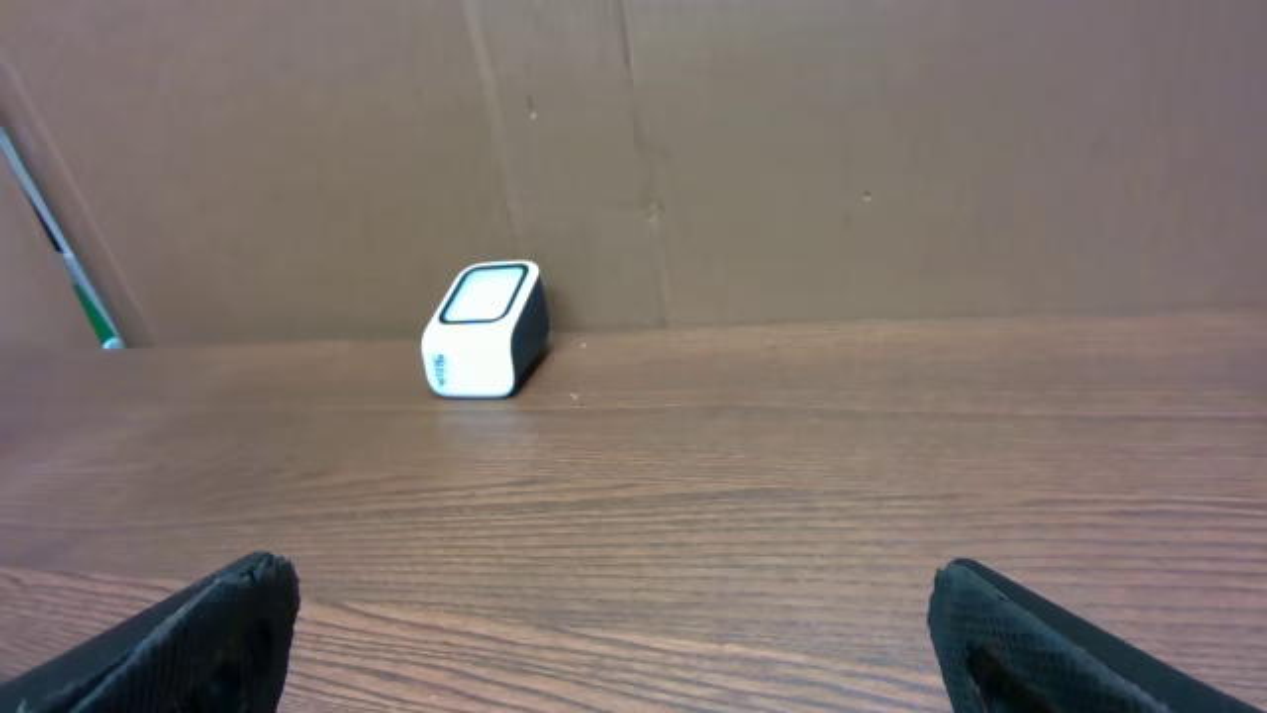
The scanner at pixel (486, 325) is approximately 11.6 cm in width.
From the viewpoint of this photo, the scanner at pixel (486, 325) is 56.3 cm away.
